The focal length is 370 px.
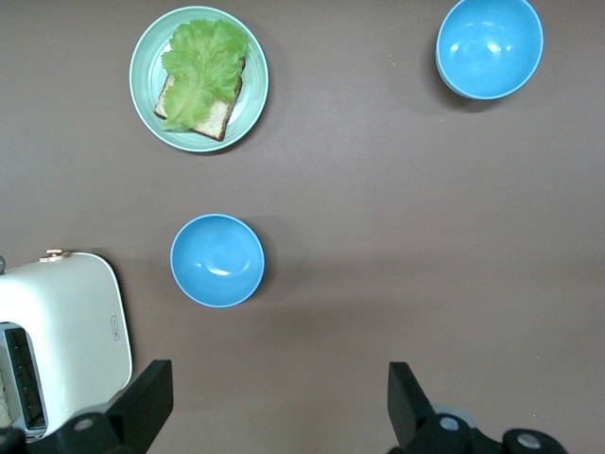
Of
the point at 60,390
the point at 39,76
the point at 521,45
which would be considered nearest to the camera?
the point at 60,390

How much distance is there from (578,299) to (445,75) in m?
0.393

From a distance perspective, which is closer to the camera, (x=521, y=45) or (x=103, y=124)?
(x=521, y=45)

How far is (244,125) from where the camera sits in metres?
0.532

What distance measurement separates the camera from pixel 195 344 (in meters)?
0.592

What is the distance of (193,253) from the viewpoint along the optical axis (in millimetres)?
543

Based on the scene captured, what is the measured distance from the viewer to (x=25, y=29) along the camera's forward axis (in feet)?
1.780

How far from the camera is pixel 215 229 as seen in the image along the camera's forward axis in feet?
1.773

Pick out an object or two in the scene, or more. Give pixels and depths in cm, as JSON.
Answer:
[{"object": "toaster", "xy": [77, 331], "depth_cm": 46.6}]

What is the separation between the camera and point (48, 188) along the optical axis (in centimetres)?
57.1

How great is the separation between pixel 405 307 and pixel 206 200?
0.348m

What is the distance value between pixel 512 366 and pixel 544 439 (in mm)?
568

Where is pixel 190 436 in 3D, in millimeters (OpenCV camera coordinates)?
(-194, 346, 613)

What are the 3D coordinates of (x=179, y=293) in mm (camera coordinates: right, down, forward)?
(-201, 100, 583)

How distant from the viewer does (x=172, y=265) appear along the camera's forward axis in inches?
20.49

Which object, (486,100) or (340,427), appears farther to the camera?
(340,427)

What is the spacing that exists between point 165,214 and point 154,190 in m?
0.040

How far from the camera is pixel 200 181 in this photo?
559 mm
